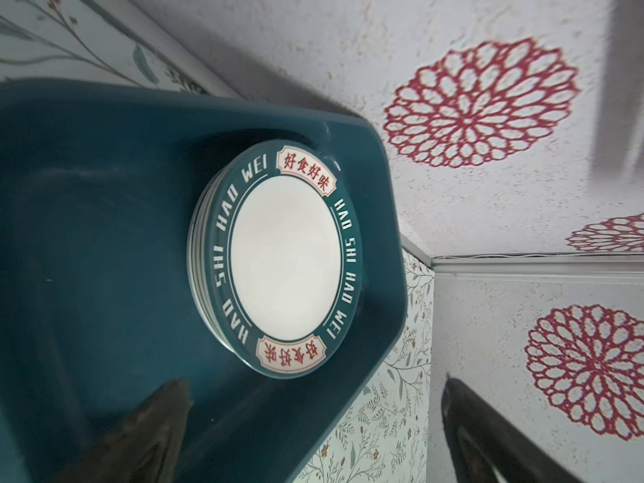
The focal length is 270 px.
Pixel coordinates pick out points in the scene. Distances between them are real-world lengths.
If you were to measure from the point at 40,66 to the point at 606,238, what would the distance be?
0.738 m

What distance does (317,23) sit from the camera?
0.714ft

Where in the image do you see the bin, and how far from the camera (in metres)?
(75,209), 0.159 metres

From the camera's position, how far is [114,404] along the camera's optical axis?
172 millimetres

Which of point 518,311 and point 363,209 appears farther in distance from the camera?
point 518,311

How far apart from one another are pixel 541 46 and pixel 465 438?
10.47 inches

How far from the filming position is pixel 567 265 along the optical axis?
56.2 centimetres

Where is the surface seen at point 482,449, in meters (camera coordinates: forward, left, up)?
(0.075, -0.044, -0.053)

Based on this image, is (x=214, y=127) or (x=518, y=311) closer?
(x=214, y=127)

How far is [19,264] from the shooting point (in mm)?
137

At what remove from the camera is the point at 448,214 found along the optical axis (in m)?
0.496

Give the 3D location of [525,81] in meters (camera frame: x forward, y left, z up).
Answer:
(0.240, -0.177, 0.131)

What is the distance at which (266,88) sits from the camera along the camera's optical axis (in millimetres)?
287

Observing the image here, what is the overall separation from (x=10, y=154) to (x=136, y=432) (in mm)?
137

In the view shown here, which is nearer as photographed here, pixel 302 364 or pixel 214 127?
pixel 214 127

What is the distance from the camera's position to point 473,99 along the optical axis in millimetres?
265

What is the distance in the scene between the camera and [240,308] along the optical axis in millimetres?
194

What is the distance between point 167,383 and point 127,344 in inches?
1.65
